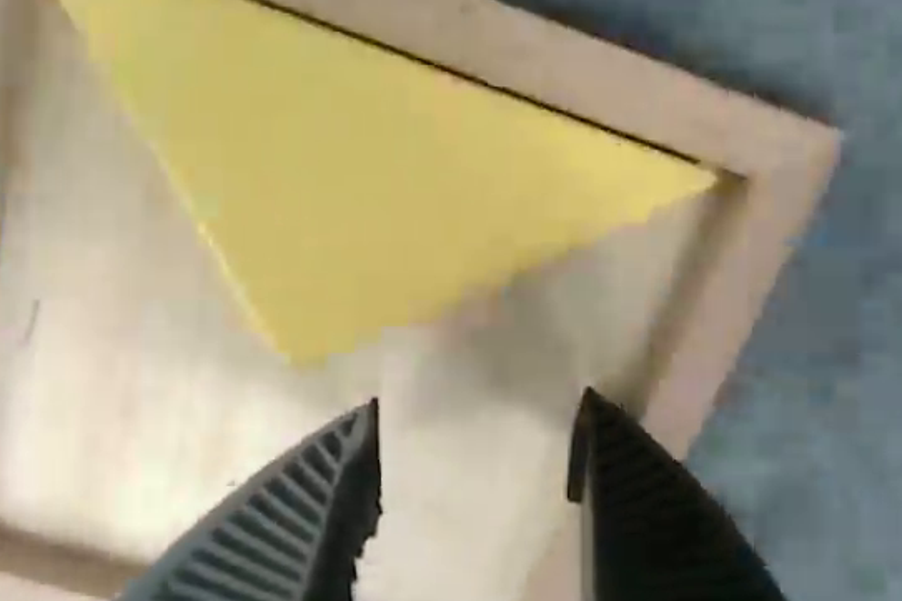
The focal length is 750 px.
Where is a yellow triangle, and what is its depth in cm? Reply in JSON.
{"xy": [363, 185], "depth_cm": 10.8}
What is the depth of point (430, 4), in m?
0.100
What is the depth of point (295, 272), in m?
0.113
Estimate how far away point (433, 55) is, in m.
0.103
